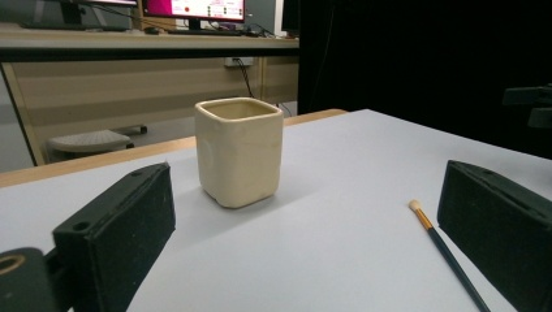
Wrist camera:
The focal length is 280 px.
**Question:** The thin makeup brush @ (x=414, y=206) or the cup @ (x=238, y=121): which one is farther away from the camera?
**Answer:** The thin makeup brush

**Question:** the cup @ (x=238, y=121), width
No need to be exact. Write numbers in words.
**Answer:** Nine centimetres

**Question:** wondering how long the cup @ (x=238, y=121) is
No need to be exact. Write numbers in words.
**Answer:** Thirteen centimetres

